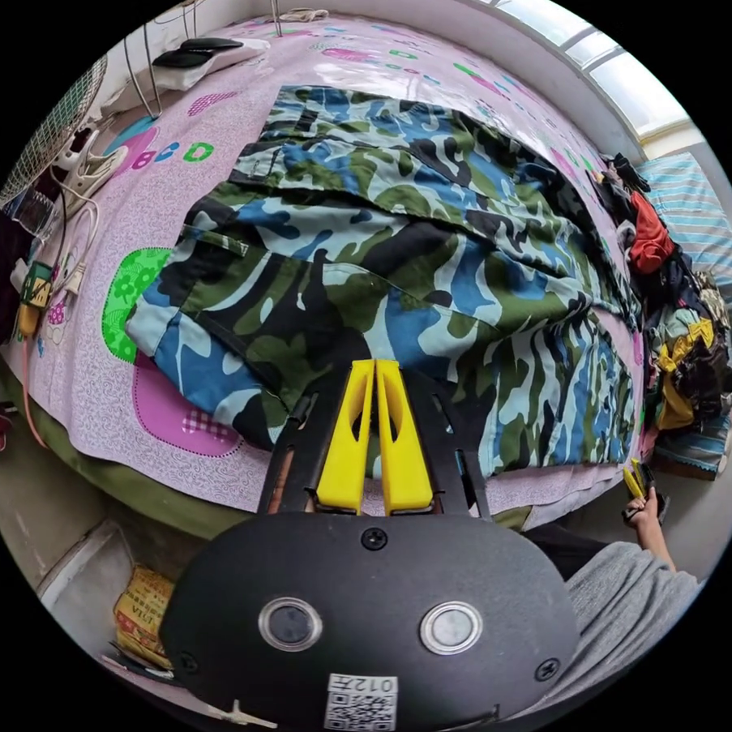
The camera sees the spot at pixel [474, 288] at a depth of twenty centimetres.
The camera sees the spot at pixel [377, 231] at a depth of eighteen centimetres.
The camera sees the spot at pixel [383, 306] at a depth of eighteen centimetres.
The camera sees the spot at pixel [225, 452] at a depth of sixteen centimetres.
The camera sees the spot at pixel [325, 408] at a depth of nine centimetres.
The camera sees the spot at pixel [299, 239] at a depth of seventeen centimetres.
